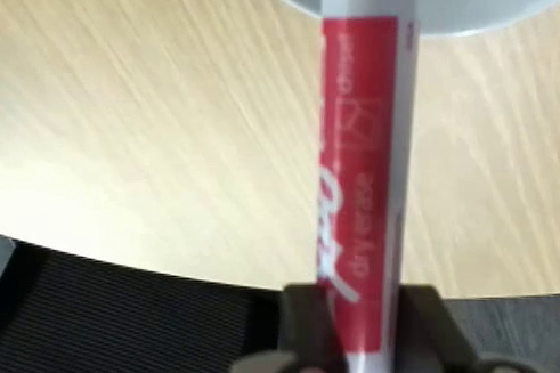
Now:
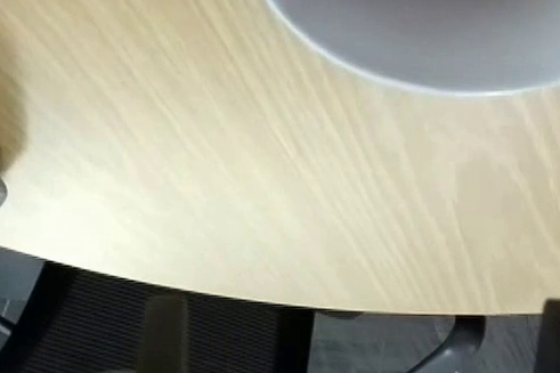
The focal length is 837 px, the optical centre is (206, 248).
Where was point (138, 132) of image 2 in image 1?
[100, 101]
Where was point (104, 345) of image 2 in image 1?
[71, 334]
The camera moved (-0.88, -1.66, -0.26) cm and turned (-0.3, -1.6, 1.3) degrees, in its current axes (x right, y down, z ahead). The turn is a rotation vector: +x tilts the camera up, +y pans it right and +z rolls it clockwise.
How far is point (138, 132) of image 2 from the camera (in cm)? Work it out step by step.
Same point in image 1: (100, 101)
Lens distortion: small
With the camera's turn undone = (100, 101) rotated by (0.3, 1.6, -1.3) degrees = (120, 99)
Disparity in y = 99 − 132 = -33 px
Pixels from centre = 99 − 248 = -149 px
Depth = (focal length × move down − pixels from centre × move ahead) / disparity = (837 × (-1.66) − (-149) × (-0.26)) / (-33) = (-1389.42 − 38.74) / (-33) = -1428.16 / (-33) = 43.3 cm
